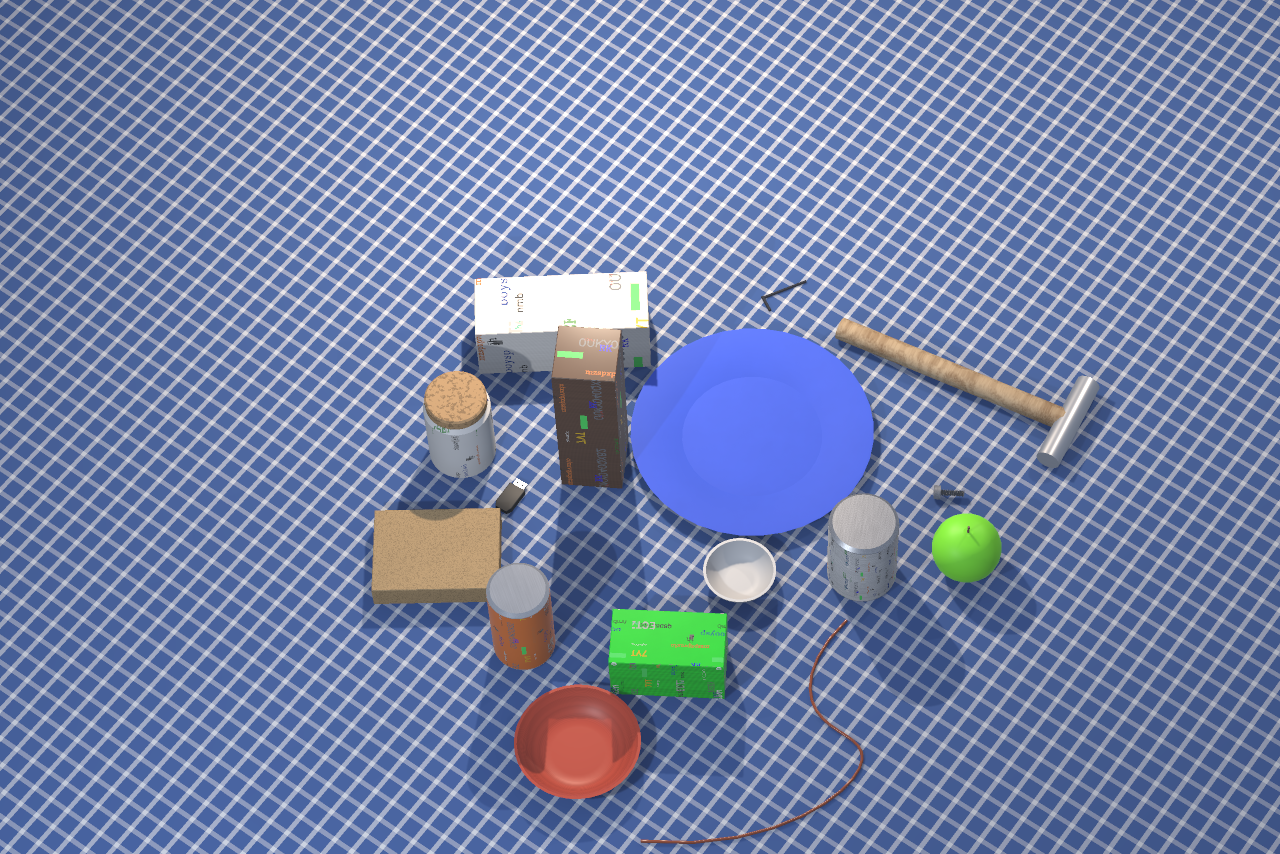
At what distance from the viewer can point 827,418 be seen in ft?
12.601

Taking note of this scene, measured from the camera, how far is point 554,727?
365.5 cm

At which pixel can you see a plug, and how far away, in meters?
(511, 496), 3.799 meters

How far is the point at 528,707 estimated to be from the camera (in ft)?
11.954

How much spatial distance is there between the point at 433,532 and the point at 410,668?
0.502 feet

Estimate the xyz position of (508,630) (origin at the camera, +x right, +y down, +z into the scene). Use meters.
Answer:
(-0.136, 0.211, 3.621)

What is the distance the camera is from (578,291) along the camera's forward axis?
385.0 cm

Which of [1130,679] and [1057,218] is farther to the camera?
[1057,218]

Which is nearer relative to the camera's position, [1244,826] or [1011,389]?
[1244,826]

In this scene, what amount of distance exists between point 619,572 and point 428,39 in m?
0.762

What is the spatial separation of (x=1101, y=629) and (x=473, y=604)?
2.194 feet

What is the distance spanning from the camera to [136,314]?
3.949 meters

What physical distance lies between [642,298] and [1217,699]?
2.497ft

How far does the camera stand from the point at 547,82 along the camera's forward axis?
13.461 ft

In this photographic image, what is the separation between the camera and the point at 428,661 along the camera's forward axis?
3.705 m

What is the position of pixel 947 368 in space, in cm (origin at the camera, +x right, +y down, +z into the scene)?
(33.9, -6.4, 384.8)

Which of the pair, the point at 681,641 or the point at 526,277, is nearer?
the point at 681,641

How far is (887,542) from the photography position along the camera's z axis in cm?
363.9
